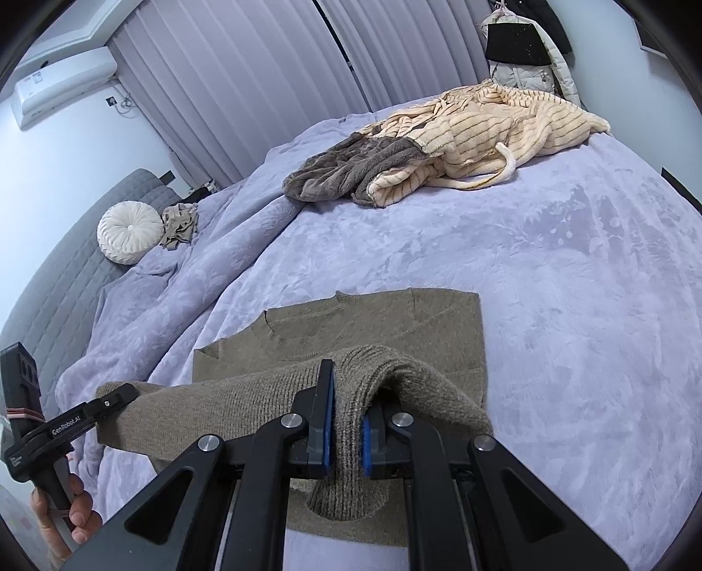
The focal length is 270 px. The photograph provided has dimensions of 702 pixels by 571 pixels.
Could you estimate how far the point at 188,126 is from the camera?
1422 millimetres

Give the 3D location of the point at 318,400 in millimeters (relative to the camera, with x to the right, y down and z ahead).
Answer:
(-9, 35, 90)

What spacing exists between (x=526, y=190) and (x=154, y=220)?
4.764ft

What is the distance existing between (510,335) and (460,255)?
130 mm

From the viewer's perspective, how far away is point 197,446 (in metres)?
0.064

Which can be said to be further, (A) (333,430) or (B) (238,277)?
(B) (238,277)

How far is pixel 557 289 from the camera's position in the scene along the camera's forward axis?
0.782 feet

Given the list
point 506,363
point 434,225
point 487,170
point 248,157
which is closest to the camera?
point 506,363

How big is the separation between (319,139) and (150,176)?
45.03 inches

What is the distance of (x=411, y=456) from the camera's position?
65 millimetres

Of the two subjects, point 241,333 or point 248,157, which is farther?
point 248,157

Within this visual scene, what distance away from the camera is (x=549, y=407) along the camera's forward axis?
0.179 m

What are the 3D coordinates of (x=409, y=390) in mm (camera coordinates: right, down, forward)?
(28, 39, 109)

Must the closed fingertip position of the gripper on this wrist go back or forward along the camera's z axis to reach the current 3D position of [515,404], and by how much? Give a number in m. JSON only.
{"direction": "forward", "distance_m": 0.070}

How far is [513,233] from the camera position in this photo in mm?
306

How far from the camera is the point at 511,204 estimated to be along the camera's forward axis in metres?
0.336

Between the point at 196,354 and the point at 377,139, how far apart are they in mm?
709

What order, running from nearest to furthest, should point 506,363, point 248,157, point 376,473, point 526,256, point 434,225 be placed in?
point 376,473, point 506,363, point 526,256, point 434,225, point 248,157

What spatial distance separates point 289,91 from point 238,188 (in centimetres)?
71.6

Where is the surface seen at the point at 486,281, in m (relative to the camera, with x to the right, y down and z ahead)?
(0.171, -0.022, 0.290)

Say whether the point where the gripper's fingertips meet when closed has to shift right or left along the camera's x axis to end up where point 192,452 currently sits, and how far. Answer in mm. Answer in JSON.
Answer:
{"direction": "left", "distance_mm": 46}

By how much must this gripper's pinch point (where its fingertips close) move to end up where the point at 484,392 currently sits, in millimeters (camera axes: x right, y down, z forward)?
(130, 50, 89)

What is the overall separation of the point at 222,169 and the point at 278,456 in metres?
2.140

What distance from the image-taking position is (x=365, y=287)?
1.245 ft

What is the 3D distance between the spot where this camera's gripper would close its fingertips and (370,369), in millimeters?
31

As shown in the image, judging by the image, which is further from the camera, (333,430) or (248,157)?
(248,157)

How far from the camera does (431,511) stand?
1.78 inches
